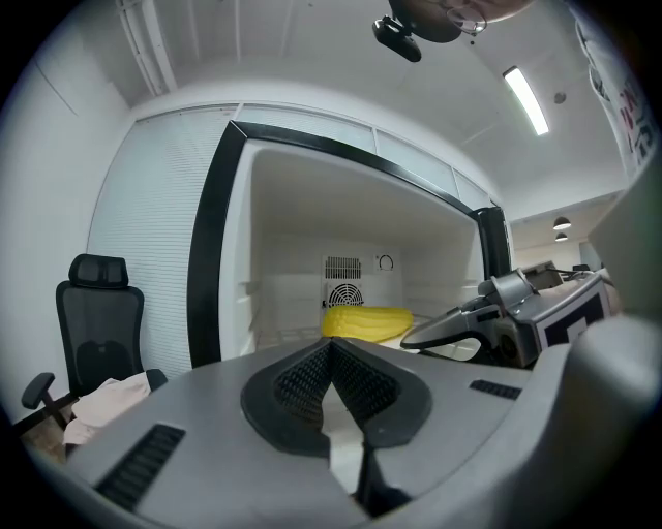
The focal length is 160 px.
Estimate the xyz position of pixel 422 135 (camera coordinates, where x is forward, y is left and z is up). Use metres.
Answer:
(1.284, -1.007, 1.405)

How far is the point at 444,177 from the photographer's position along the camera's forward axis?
4.225 ft

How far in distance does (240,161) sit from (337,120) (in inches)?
53.89

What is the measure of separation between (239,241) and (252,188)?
5.0cm

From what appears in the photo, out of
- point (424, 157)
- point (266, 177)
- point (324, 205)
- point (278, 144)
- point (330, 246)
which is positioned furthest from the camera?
point (424, 157)

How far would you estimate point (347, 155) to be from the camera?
0.399ft

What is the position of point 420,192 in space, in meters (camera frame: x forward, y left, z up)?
(0.157, -0.103, 0.082)

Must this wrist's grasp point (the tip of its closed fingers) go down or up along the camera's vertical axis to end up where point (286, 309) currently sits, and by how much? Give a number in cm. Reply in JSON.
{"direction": "down", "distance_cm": 3.5}

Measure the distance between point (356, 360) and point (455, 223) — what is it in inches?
10.77

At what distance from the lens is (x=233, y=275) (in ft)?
0.28

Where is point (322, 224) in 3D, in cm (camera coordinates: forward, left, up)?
(25.1, 1.4, 6.3)

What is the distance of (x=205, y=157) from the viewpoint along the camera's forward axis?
59.5cm

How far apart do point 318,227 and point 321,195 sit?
10.2cm

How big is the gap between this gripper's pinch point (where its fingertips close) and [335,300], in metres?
0.21

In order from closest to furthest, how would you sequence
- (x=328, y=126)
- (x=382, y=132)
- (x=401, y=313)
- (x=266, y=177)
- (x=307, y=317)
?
(x=266, y=177) < (x=401, y=313) < (x=307, y=317) < (x=328, y=126) < (x=382, y=132)

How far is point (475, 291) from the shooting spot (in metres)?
0.22

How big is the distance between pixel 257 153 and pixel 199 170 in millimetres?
882

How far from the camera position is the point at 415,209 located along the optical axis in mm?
190

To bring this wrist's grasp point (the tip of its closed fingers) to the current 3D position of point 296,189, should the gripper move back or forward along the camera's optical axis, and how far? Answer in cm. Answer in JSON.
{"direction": "forward", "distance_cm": 4.0}

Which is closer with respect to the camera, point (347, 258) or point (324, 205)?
point (324, 205)

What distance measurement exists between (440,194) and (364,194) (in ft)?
0.36

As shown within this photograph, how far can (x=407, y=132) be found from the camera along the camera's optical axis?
1199 mm

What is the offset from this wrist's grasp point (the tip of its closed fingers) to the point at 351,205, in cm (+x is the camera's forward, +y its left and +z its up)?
(7.7, -1.7, 12.6)

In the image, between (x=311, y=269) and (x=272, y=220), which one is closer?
(x=272, y=220)

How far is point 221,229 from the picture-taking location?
0.271ft

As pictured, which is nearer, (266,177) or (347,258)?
(266,177)

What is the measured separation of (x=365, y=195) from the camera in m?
0.17
